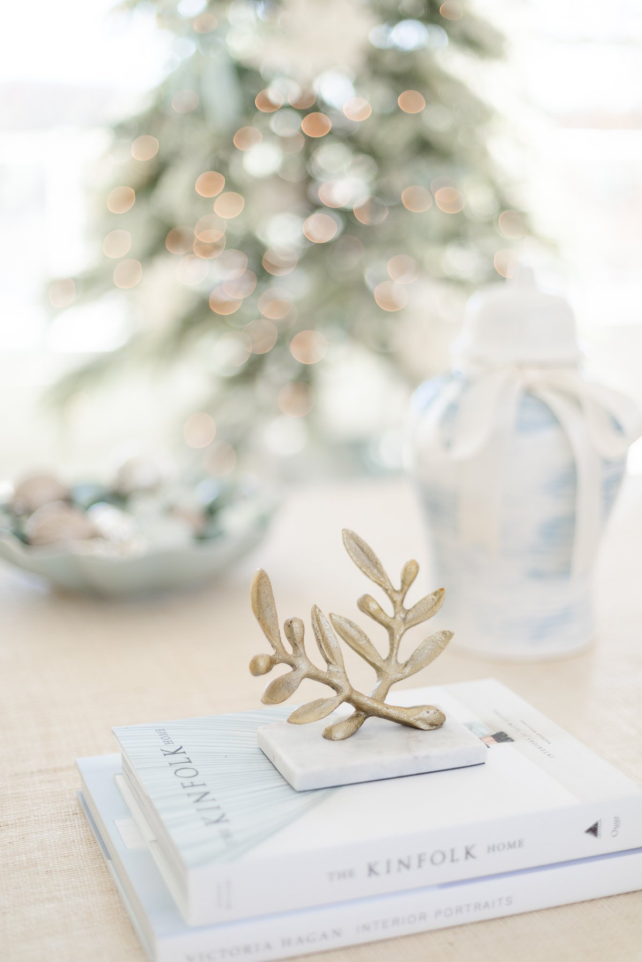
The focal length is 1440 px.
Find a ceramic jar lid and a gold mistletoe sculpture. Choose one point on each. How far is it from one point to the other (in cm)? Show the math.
Ceramic jar lid: pixel (517, 326), depth ≈ 126.3 cm
Gold mistletoe sculpture: pixel (357, 644), depth ≈ 96.6 cm
Gap across the image ≈ 28.6 cm
Depth gap = 126.3 - 96.6 = 29.7 cm
Distance = √(gap across the image² + depth gap²) = √(28.6² + 29.7²) = 41.2 cm
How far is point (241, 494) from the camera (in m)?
1.558
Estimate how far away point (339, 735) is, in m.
0.950
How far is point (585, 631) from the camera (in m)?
1.306
